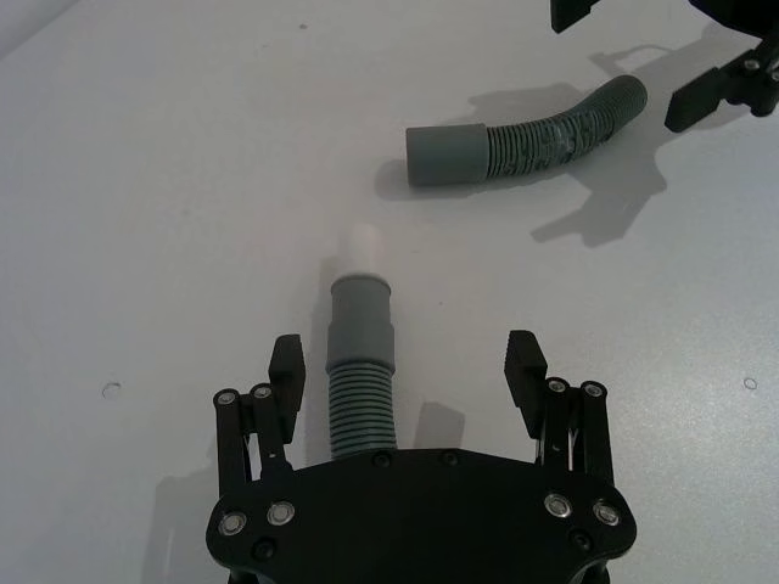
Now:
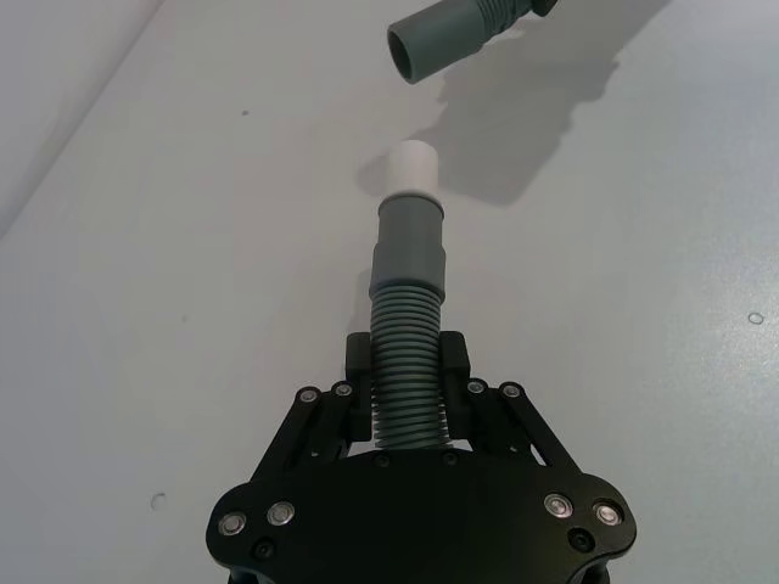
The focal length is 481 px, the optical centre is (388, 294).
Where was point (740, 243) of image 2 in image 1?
[755, 310]
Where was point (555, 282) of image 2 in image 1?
[573, 294]
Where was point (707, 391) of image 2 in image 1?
[689, 436]
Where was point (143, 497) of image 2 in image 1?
[95, 382]
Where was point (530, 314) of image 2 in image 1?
[540, 316]
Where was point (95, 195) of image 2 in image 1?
[118, 62]
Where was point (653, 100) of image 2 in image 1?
[710, 152]
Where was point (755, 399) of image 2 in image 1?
[731, 456]
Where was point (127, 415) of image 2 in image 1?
[97, 295]
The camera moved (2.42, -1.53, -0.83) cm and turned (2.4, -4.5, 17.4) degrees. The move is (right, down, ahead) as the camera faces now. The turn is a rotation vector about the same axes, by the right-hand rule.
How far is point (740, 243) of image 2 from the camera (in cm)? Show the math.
Match in image 1: (755, 310)
Lens distortion: small
Corrected for the turn = (755, 310) rotated by (-2.4, 4.5, -17.4) degrees = (807, 208)
Parallax in x = 807 − 740 = 67 px
Pixels from centre = 807 − 388 = 419 px
Depth = (focal length × move right − pixels from centre × move ahead) ÷ parallax = (481 × 2.42 − 419 × (-0.83)) ÷ 67 = (1164.02 − (-347.77)) ÷ 67 = 1511.79 ÷ 67 = 22.6 cm
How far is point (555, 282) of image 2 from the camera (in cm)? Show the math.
Match in image 1: (573, 294)
Lens distortion: small
Corrected for the turn = (573, 294) rotated by (-2.4, 4.5, -17.4) degrees = (611, 251)
Parallax in x = 611 − 555 = 56 px
Pixels from centre = 611 − 388 = 223 px
Depth = (focal length × move right − pixels from centre × move ahead) ÷ parallax = (481 × 2.42 − 223 × (-0.83)) ÷ 56 = (1164.02 − (-185.09)) ÷ 56 = 1349.11 ÷ 56 = 24.1 cm
